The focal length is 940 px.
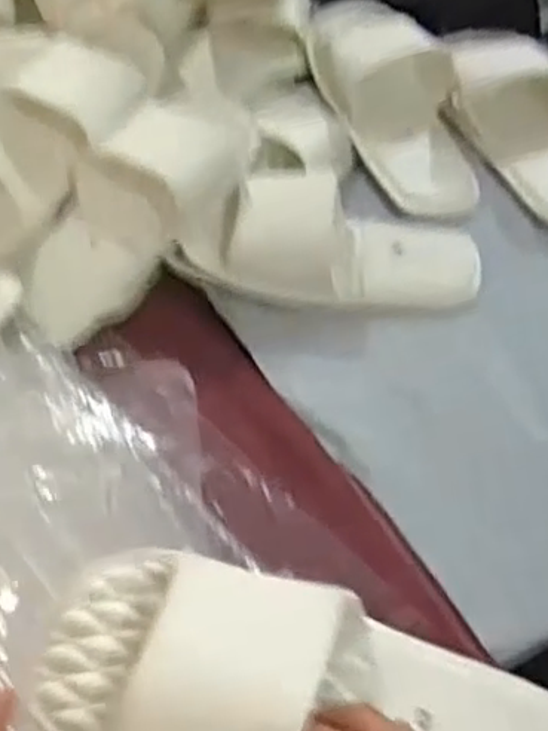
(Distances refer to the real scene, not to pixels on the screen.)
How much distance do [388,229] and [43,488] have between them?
1.086 ft

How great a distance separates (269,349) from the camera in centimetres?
69.3

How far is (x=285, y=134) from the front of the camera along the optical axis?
2.501 ft

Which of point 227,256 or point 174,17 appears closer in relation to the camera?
point 227,256

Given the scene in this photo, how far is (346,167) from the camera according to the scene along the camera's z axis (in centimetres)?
76.6

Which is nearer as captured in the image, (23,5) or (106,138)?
(106,138)

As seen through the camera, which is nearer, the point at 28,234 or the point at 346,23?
the point at 28,234

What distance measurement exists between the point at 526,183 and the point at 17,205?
1.288 ft

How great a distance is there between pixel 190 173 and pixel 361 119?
0.158 metres

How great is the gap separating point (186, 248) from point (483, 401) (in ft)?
0.776

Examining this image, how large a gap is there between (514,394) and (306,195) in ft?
0.666

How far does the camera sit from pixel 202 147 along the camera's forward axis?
705mm

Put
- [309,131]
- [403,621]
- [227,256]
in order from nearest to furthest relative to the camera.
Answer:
[403,621] < [227,256] < [309,131]

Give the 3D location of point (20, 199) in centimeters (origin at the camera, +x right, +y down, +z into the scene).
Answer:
(-19.3, -12.5, 71.0)

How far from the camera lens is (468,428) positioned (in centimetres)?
64.0

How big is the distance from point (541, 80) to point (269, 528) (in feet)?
1.469

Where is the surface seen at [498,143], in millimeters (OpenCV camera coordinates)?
(174, -173, 787)

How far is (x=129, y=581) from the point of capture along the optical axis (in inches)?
17.92

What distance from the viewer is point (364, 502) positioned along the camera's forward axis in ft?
2.017

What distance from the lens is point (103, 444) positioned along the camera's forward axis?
59.0cm

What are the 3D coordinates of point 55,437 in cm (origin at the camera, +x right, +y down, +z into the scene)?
(-13.9, 4.6, 58.5)

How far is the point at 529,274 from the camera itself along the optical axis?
0.718 m

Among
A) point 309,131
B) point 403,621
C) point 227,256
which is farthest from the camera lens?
point 309,131
